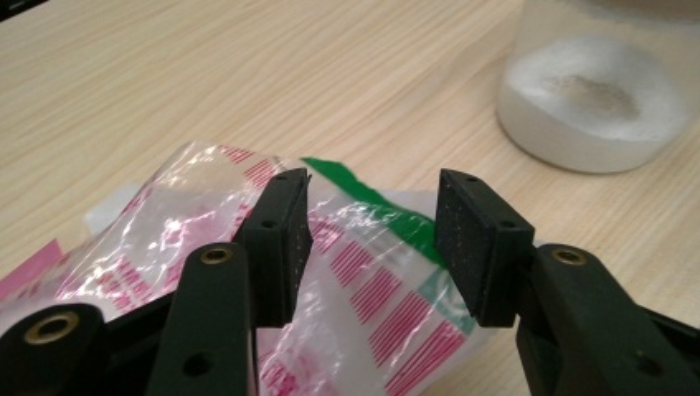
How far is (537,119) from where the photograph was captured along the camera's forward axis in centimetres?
15.8

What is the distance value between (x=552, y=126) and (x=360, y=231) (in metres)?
0.099

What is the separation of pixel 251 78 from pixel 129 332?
0.640 feet

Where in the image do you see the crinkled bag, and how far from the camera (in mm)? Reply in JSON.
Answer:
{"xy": [364, 279], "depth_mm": 113}

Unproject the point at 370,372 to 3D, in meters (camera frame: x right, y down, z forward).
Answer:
(0.006, 0.047, 0.097)

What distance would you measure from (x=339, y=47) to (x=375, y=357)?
199 millimetres

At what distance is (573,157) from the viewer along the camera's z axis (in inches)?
6.14

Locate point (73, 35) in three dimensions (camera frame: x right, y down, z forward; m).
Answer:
(-0.224, -0.132, 0.288)

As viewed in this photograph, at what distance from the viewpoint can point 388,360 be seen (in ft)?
0.317

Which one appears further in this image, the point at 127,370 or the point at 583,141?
the point at 583,141

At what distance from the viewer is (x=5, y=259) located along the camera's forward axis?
0.585 feet

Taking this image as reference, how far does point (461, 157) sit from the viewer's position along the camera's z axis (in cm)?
17.7

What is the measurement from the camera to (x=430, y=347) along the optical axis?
9.6 centimetres

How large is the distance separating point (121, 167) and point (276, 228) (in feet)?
0.564

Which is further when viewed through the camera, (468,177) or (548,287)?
(468,177)

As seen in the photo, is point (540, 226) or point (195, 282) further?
point (540, 226)

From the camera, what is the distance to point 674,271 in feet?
0.447

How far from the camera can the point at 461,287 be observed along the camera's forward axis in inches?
3.97
